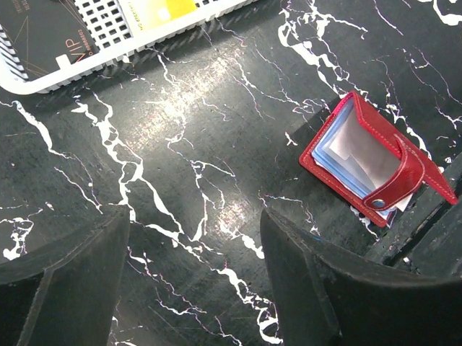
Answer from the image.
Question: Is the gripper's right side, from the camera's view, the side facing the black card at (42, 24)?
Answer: no

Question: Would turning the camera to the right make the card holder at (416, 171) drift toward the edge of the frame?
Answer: no

